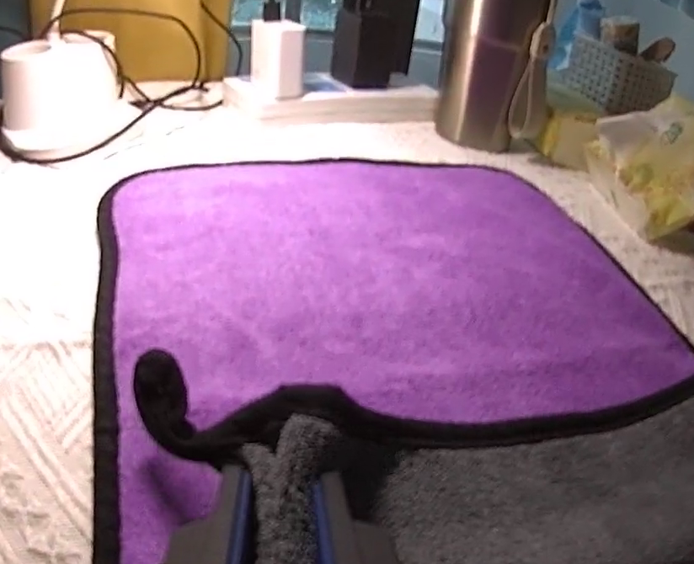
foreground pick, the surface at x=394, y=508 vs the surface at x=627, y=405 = The surface at x=394, y=508.
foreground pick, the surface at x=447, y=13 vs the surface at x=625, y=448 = The surface at x=625, y=448.
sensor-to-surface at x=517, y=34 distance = 0.358 m.
